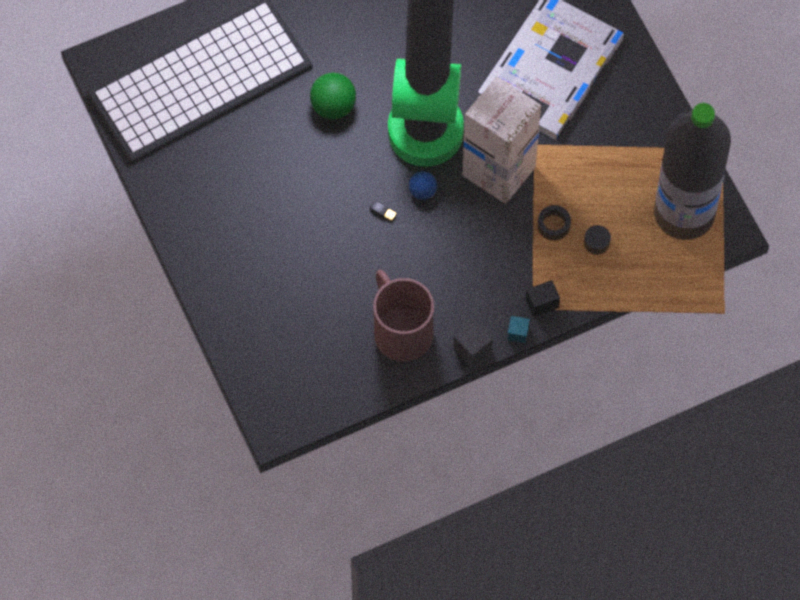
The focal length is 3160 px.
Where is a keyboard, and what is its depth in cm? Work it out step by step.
Location: (199, 80)
Edges: (109, 127), (290, 31)
Apparent size = sqrt((290 - 109)^2 + (127 - 31)^2) = 205 px
Actual size ≈ 30.1 cm
Distance = focal length * actual size / apparent size = 3160 * 30.1 / 205 = 464.0 cm
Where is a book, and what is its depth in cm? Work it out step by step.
Location: (556, 60)
Edges: (514, 39), (590, 88)
Apparent size = sqrt((590 - 514)^2 + (88 - 39)^2) = 90 px
Actual size ≈ 13.5 cm
Distance = focal length * actual size / apparent size = 3160 * 13.5 / 90 = 474.0 cm
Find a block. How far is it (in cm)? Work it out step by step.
Location: (542, 298)
Edges: (528, 303), (557, 293)
Apparent size = sqrt((557 - 528)^2 + (303 - 293)^2) = 31 px
Actual size ≈ 4.4 cm
Distance = focal length * actual size / apparent size = 3160 * 4.4 / 31 = 448.5 cm
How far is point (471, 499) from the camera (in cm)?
512.2
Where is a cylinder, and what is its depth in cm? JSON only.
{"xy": [597, 239], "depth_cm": 445.9}
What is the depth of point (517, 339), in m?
4.41
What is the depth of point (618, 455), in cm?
378.8
